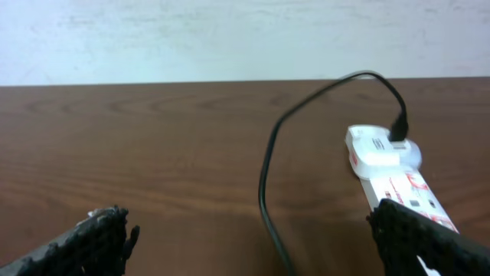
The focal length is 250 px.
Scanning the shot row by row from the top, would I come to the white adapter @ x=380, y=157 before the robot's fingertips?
yes

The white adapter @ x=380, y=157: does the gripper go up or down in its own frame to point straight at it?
down

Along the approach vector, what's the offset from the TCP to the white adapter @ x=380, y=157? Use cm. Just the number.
16.4

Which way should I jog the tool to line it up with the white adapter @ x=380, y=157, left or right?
right

